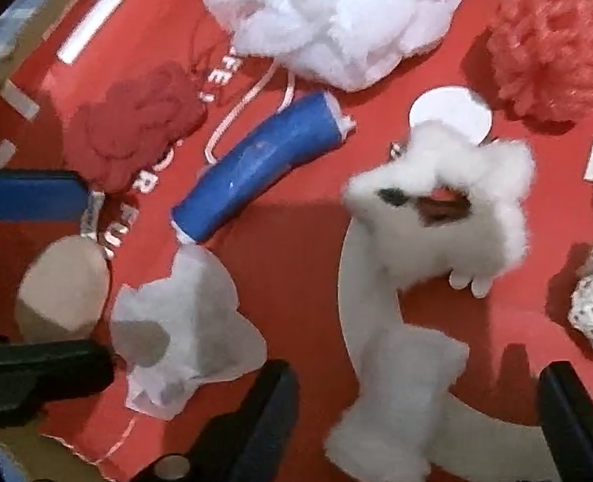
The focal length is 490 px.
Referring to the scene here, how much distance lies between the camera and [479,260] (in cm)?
13.3

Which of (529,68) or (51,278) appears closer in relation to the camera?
(529,68)

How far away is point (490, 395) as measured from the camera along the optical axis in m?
0.132

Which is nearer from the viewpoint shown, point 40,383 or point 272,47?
point 40,383

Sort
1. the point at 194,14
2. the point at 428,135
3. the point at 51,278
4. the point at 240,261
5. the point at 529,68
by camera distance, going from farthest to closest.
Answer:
1. the point at 194,14
2. the point at 51,278
3. the point at 240,261
4. the point at 428,135
5. the point at 529,68

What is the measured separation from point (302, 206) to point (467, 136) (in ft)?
0.219

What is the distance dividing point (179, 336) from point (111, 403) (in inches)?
1.82

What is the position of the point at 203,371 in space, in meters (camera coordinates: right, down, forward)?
(-0.032, 0.042, 0.156)

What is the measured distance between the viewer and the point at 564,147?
15.8cm

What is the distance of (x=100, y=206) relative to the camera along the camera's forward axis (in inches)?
8.40

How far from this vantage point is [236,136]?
209mm

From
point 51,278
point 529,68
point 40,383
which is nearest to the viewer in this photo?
point 40,383

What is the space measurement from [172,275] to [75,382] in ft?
0.189

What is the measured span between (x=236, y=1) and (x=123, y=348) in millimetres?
131

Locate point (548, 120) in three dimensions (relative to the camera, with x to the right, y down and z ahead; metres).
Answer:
(0.093, -0.047, 0.164)

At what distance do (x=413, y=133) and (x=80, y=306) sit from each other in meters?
0.151

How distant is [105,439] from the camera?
0.162m

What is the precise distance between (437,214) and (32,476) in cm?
16.3

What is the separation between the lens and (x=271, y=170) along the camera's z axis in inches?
7.02

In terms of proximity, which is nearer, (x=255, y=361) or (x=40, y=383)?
(x=40, y=383)

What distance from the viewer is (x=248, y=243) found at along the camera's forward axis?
0.183 meters

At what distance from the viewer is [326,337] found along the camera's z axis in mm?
158

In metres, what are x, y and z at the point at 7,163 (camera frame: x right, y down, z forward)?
(-0.157, -0.040, 0.227)
